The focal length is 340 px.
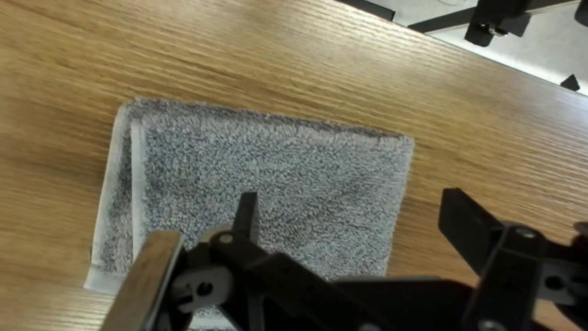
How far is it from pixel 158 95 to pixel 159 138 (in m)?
0.036

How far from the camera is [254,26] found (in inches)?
7.84

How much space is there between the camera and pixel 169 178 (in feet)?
0.611

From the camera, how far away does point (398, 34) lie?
0.700 feet

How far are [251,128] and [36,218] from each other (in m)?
0.147

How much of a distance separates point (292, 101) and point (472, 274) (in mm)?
203

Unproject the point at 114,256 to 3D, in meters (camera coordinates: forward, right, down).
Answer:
(0.203, -0.109, 0.054)

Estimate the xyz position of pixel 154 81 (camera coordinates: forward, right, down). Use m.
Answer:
(0.198, -0.083, -0.050)

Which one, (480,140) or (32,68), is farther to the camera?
(480,140)

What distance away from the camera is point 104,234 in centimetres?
20.1

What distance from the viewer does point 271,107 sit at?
0.213m

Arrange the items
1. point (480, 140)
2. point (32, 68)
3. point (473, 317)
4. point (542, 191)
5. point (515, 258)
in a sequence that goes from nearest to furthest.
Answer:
point (473, 317) < point (515, 258) < point (32, 68) < point (480, 140) < point (542, 191)

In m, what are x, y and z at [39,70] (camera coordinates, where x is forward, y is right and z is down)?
(0.187, -0.142, -0.053)

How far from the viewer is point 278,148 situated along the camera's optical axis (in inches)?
7.42

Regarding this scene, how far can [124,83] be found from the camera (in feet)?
0.643

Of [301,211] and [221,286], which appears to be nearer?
[221,286]

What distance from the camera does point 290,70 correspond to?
0.209 meters

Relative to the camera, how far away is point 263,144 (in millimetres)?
187

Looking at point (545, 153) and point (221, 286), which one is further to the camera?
point (545, 153)

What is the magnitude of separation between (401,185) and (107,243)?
17.9 cm

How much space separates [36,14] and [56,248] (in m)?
0.138

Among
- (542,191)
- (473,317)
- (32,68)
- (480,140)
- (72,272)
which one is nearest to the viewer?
(473,317)

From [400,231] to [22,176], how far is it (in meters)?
0.250
